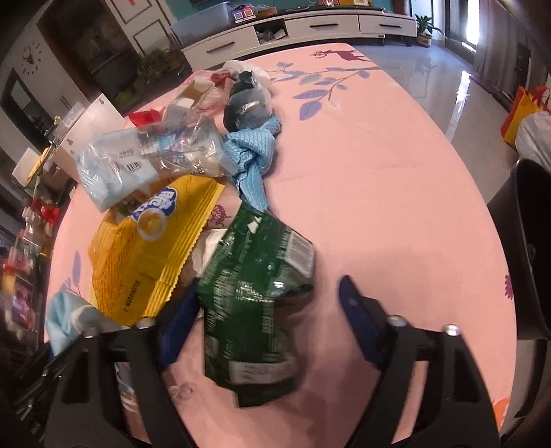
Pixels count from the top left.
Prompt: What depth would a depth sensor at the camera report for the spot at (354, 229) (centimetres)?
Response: roughly 14.7 centimeters

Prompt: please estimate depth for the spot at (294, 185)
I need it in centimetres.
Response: roughly 17.8 centimeters

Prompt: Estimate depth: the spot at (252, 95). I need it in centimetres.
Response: roughly 18.5 centimeters

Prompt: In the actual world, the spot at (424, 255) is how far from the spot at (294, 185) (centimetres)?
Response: roughly 12.0 centimeters

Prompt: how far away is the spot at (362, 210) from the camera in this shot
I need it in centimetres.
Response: roughly 15.2 centimeters

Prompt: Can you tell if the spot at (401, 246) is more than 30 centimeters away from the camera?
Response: no

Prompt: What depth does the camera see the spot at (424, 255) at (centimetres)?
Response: roughly 12.3 centimeters

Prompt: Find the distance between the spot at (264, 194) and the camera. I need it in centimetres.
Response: roughly 16.7 centimeters

